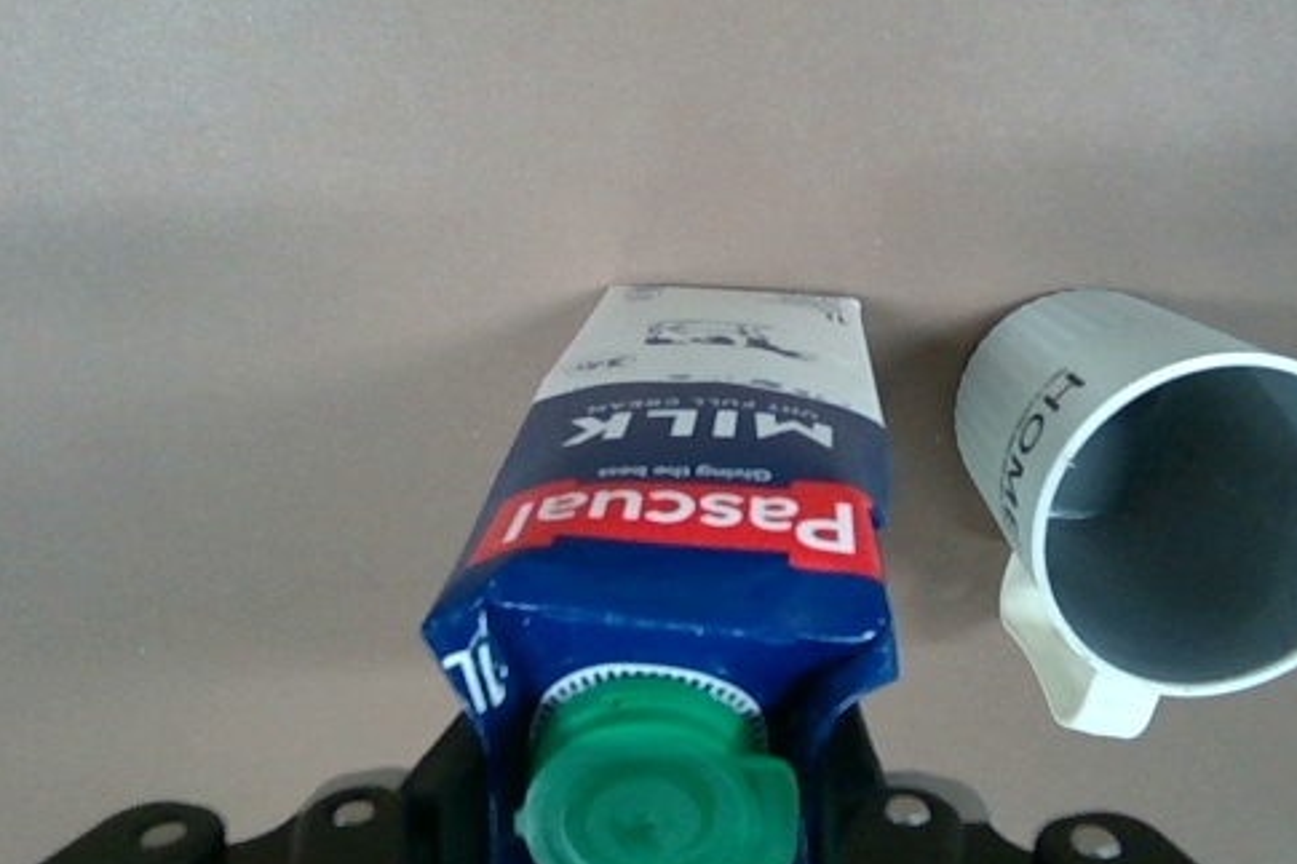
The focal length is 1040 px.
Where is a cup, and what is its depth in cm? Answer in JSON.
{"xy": [1188, 482], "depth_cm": 30.4}
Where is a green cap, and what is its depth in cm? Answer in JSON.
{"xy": [653, 809], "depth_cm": 12.8}
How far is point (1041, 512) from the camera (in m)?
0.23
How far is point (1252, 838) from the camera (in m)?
0.36
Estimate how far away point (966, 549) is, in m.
0.33
